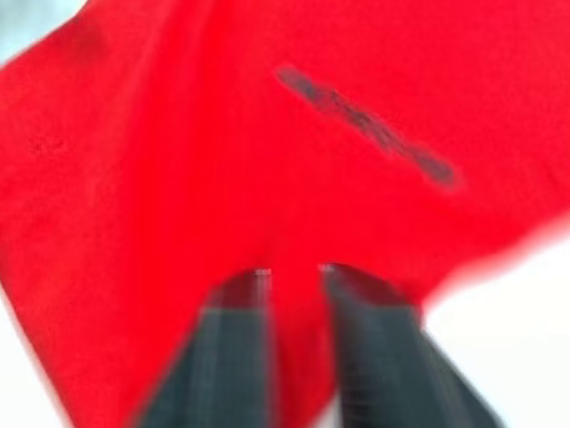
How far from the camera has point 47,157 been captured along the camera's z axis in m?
0.173

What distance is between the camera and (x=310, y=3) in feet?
0.607

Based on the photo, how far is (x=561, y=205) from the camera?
5.45 inches

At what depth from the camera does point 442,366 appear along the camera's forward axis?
0.229 feet

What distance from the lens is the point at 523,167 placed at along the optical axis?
0.466 ft

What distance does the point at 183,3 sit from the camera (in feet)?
0.670

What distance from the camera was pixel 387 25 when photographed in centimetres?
17.2

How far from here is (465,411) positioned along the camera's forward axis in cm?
6.6
